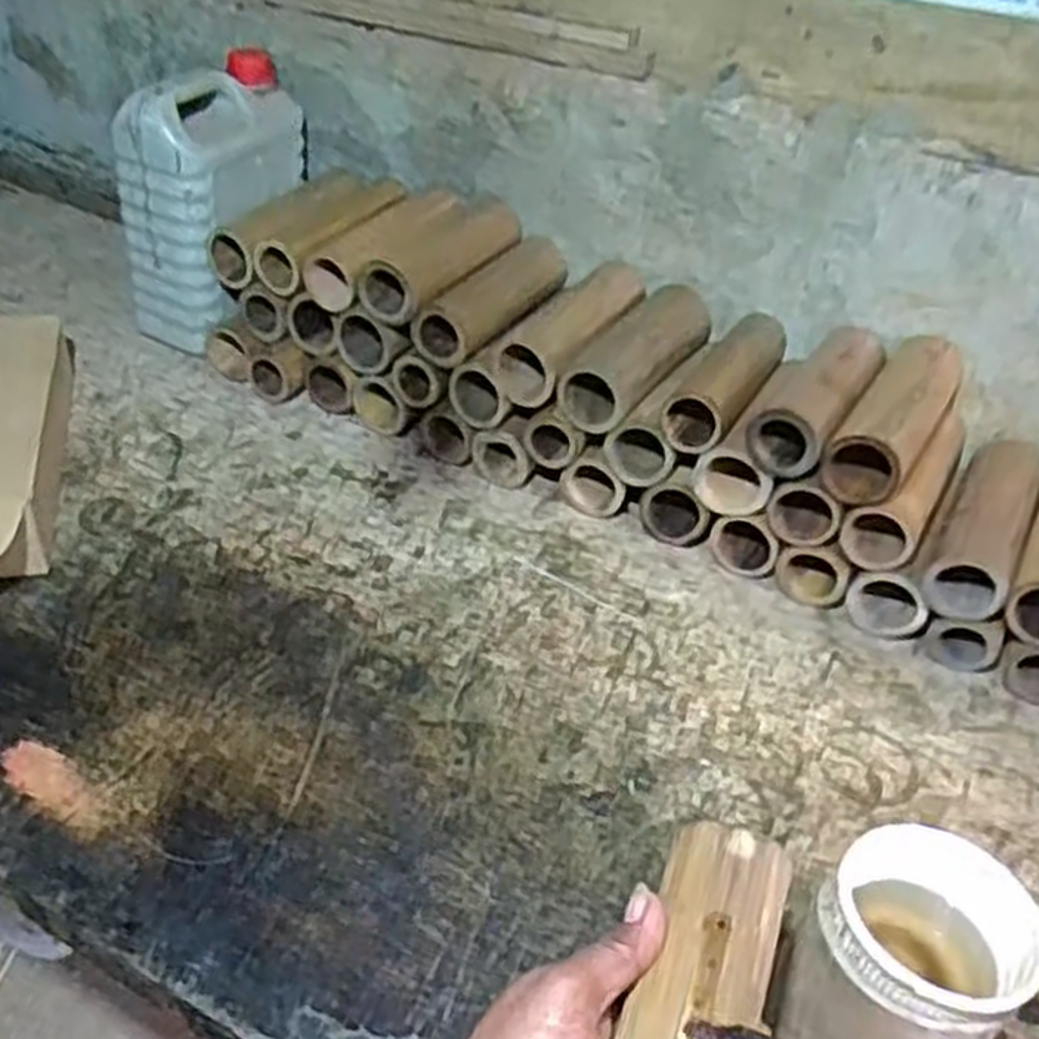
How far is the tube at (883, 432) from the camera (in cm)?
80.7
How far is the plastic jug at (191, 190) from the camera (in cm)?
103.6
